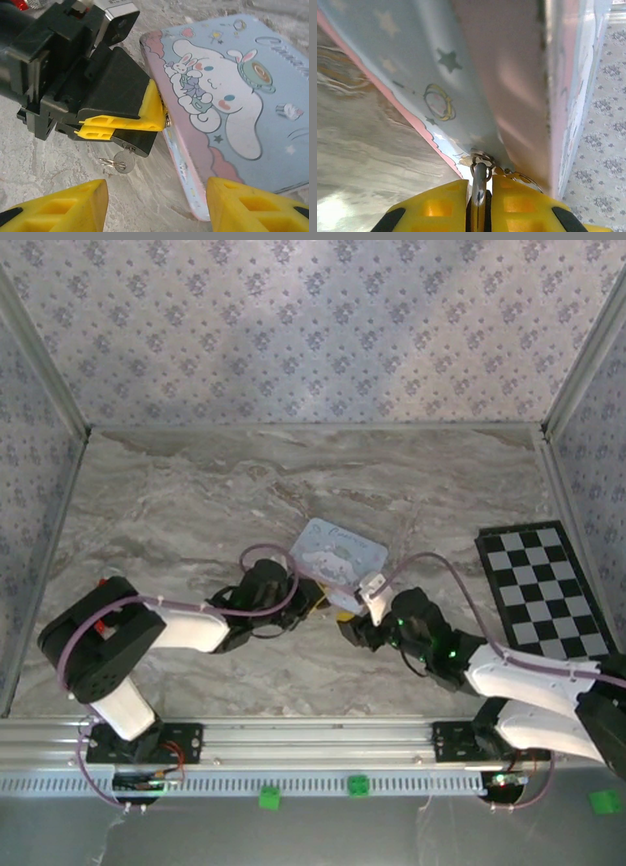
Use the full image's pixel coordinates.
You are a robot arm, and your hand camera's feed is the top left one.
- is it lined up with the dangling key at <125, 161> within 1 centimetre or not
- No.
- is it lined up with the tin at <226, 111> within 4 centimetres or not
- No.
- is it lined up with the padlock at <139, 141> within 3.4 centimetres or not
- Yes.
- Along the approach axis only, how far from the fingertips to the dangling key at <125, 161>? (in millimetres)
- ~42 millimetres.
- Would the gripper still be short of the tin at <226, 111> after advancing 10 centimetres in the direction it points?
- No.
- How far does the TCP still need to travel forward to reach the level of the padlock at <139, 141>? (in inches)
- ~2.1 inches.
